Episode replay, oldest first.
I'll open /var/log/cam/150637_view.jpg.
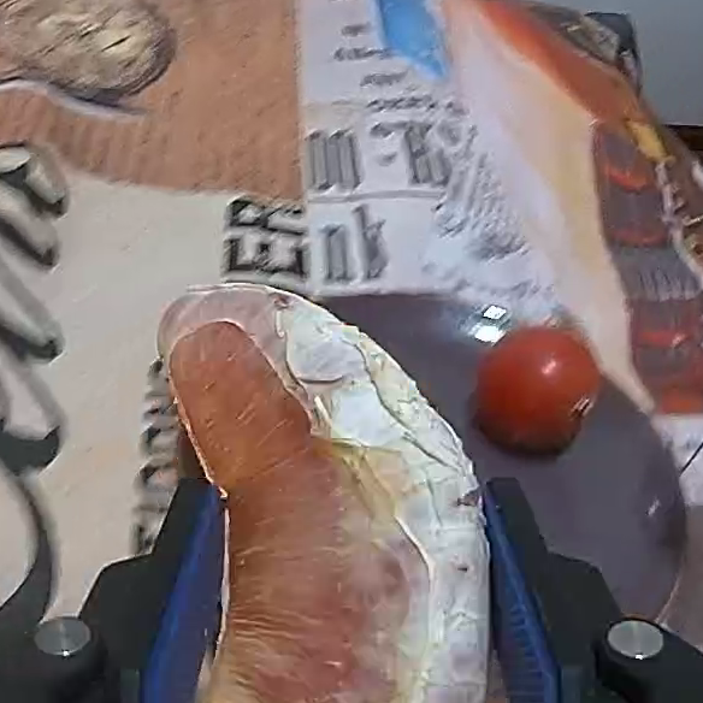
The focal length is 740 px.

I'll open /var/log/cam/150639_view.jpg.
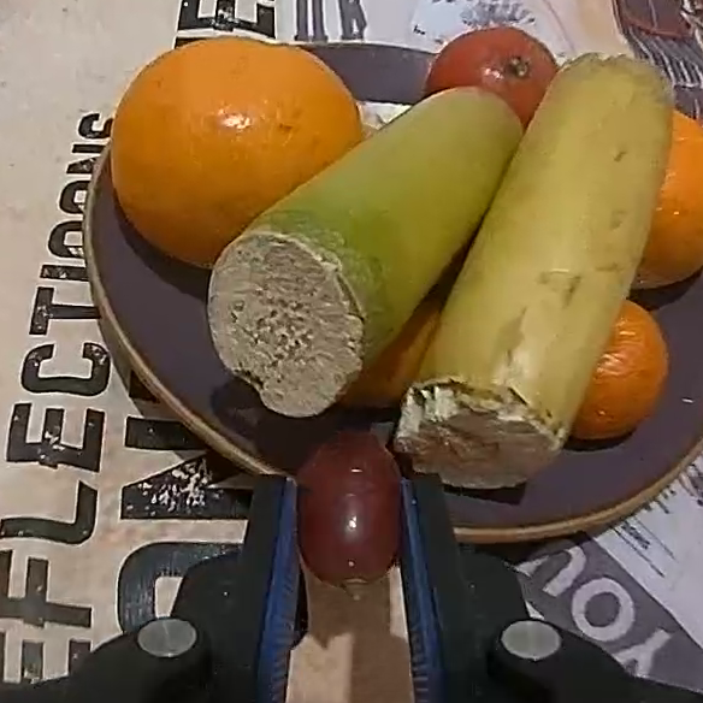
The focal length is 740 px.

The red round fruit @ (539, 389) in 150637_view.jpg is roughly 48 mm across.
